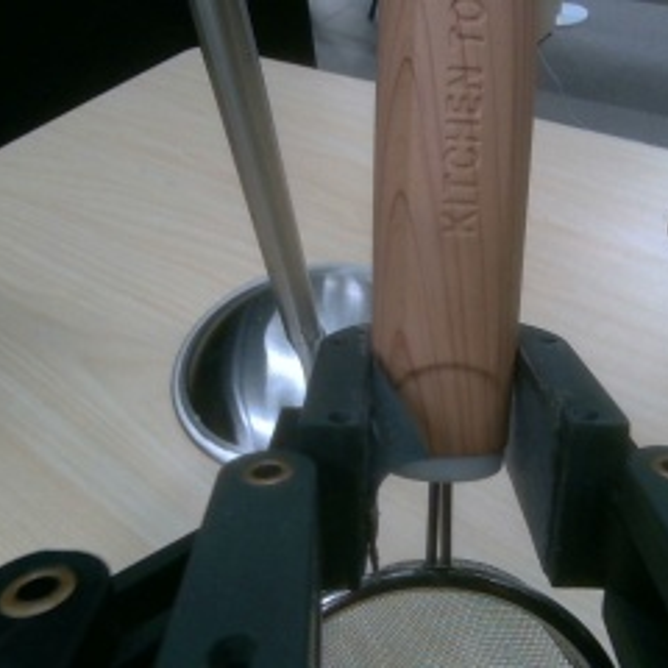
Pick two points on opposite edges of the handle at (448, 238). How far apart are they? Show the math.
Physical size ≈ 2.2 cm
Edge pixels: (375, 235), (522, 242)
Apparent size = √((522 - 375)² + (242 - 235)²) = 147 px
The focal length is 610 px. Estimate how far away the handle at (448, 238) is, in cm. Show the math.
Depth = focal length × physical size / apparent size = 610 × 2.2 / 147 = 9.1 cm
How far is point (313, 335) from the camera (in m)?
0.319
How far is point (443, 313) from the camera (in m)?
0.091
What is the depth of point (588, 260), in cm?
36.0
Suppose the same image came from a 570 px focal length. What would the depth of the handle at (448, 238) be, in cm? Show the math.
Depth = focal length × physical size / apparent size = 570 × 2.2 / 147 = 8.5 cm
